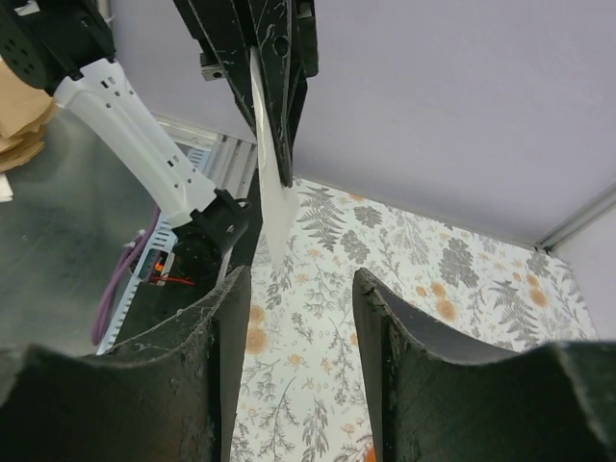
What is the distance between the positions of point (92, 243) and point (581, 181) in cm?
91.7

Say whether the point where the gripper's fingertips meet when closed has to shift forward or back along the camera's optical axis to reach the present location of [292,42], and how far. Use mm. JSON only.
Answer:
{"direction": "forward", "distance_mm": 72}

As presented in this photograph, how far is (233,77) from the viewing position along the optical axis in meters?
0.20

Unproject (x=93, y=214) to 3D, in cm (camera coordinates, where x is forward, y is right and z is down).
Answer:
(58.1, -33.0, -2.8)

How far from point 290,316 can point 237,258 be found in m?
0.13

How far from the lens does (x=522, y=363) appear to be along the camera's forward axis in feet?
0.13

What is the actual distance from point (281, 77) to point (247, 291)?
0.12 m

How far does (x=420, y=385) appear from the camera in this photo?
0.07m

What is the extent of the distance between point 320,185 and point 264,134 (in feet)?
1.88

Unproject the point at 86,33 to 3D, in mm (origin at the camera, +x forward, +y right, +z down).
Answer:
(382, -226, -204)

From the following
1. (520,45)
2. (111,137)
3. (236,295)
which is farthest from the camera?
(520,45)

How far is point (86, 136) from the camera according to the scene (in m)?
0.67

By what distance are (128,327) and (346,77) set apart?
0.52 metres

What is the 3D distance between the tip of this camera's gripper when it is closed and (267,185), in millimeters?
84

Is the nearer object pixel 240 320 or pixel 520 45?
pixel 240 320

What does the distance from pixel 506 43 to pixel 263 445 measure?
0.68m

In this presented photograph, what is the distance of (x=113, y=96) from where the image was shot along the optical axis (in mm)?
400

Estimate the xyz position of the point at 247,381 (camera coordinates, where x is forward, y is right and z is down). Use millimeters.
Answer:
(506, -79, 201)

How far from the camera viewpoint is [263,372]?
20.48 inches

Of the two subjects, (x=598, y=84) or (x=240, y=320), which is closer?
(x=240, y=320)

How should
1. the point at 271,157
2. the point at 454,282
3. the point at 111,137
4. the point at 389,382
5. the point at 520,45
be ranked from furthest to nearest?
the point at 454,282
the point at 520,45
the point at 111,137
the point at 271,157
the point at 389,382

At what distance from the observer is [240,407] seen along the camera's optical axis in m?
0.48

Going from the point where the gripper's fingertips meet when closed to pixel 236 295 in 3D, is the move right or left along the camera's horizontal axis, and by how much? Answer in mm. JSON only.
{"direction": "left", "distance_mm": 20}

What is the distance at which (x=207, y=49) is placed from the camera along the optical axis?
23.5cm

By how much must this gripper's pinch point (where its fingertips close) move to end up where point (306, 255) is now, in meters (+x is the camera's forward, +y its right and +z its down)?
(0.510, 0.002, 0.023)

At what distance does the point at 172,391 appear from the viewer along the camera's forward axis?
0.06 meters

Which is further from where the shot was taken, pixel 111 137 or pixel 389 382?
pixel 111 137
